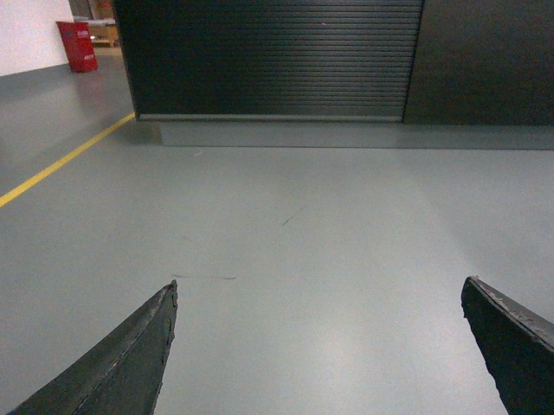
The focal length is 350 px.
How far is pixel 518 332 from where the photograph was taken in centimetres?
7.5

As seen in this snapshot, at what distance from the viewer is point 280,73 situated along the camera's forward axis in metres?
1.612

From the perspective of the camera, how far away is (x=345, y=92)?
5.398 feet

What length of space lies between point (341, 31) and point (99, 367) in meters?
1.692

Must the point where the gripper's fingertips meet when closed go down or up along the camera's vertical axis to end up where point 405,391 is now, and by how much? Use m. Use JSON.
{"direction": "down", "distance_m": 0.339}

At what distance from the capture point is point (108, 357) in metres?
0.072

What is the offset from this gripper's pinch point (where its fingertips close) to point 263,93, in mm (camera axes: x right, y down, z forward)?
(-109, -601, 1559)

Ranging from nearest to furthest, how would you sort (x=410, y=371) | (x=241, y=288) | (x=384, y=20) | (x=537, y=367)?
(x=537, y=367)
(x=410, y=371)
(x=241, y=288)
(x=384, y=20)

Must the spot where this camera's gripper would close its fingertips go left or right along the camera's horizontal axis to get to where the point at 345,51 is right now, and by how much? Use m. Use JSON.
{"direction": "right", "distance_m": 0.266}

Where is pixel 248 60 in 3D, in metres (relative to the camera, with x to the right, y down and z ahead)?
(-0.163, -0.709, 1.588)

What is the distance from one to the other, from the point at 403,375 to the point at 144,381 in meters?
0.775

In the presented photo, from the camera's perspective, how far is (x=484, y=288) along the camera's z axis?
0.090 metres

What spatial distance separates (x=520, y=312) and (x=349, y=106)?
1702 millimetres

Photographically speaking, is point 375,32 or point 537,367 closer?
point 537,367

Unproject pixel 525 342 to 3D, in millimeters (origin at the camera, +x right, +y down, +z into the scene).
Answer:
(51, 27, 73)

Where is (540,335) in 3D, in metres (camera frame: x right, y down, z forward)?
(0.057, 0.027, 0.078)

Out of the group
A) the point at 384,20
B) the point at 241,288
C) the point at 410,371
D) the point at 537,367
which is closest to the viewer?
the point at 537,367

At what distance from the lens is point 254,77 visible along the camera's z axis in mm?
1624

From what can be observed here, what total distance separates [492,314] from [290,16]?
1654mm

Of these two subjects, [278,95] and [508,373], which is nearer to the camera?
[508,373]

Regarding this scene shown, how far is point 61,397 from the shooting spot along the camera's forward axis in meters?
0.063

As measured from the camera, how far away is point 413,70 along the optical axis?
62.12 inches

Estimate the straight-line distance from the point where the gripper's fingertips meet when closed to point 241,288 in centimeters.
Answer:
89.4

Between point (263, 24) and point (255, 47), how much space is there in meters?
0.097

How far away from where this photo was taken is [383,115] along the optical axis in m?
1.690
